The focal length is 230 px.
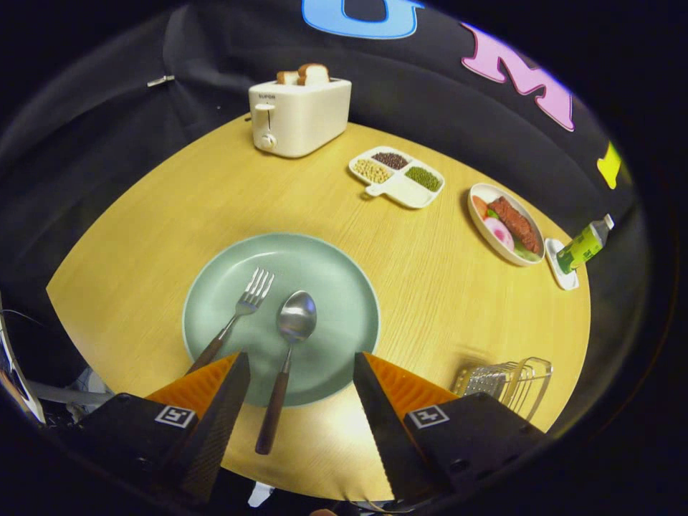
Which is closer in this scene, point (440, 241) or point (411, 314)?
point (411, 314)

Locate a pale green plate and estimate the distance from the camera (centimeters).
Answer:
[344, 287], 26.0 centimeters

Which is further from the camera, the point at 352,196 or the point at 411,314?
the point at 352,196

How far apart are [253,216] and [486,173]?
659 mm

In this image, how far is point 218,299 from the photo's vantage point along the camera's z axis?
22.4 cm

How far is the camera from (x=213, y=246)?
27.5 cm

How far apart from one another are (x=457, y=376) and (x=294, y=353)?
0.19 meters

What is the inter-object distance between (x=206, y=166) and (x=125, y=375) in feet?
1.43

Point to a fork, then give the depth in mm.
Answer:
(244, 308), 226 mm

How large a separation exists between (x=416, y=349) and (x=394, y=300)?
0.232ft

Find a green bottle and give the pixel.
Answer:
[584, 246]

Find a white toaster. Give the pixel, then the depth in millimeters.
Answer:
(297, 115), 311 millimeters

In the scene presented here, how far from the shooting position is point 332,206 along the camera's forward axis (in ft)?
1.14

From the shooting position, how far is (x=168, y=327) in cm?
20.0

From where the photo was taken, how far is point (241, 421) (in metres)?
0.16

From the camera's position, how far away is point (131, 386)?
0.467 feet

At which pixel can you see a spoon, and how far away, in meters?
(294, 322), 0.218 meters

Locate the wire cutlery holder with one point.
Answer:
(505,383)

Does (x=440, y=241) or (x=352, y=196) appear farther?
(x=352, y=196)

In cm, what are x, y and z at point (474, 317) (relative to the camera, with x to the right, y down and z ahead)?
(17.7, 8.7, 26.9)

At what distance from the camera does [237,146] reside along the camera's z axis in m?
0.42

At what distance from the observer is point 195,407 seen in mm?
65

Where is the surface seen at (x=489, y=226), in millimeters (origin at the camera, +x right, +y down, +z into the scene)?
(261, -66, 359)
